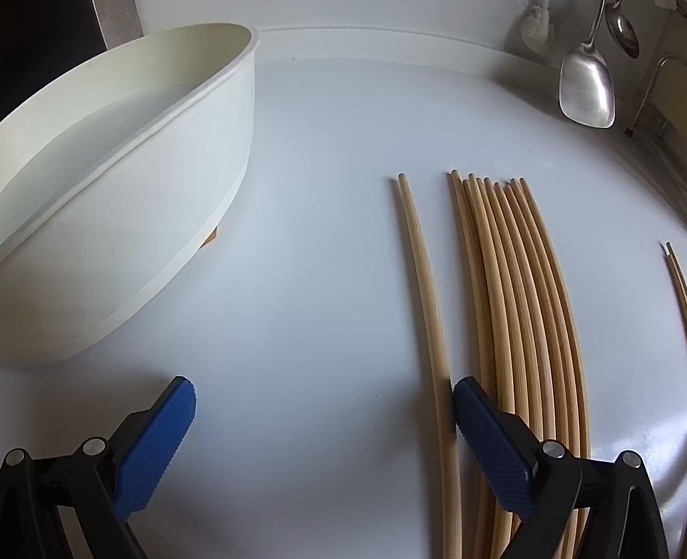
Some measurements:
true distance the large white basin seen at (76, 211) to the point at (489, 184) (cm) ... 21
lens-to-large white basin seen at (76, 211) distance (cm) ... 7
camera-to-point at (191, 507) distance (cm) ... 9
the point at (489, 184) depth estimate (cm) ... 18
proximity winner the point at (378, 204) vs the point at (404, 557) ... point at (404, 557)
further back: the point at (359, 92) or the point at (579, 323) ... point at (359, 92)
